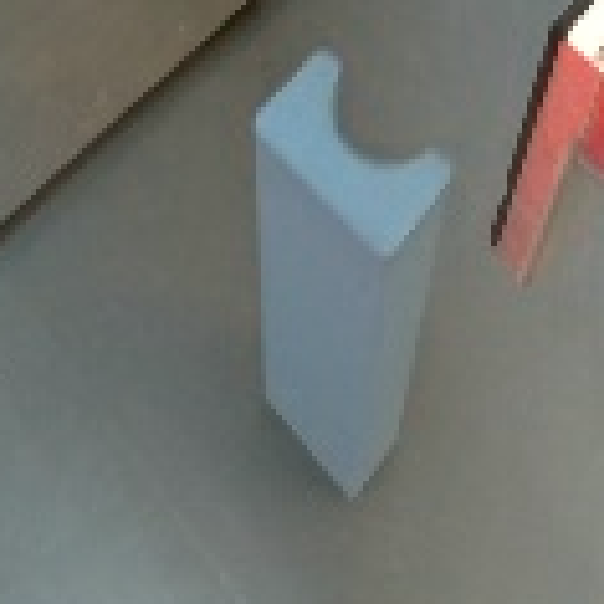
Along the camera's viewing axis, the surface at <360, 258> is 16.7 cm out.
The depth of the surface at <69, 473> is 24.7 cm.
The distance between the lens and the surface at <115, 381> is 25.9 cm.
